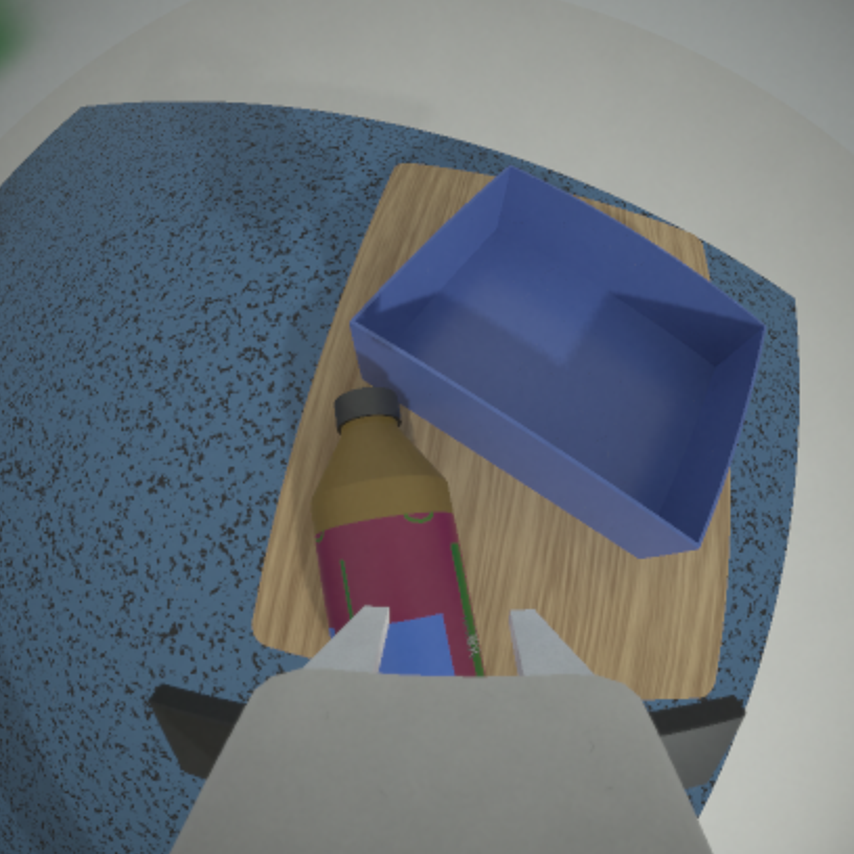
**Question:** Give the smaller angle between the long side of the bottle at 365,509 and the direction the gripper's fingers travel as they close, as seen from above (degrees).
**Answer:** 78

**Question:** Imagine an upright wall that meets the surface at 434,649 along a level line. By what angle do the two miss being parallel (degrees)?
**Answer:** 69

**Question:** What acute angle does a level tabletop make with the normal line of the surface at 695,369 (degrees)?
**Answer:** 89

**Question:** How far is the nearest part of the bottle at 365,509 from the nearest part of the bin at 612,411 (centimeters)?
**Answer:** 0.8

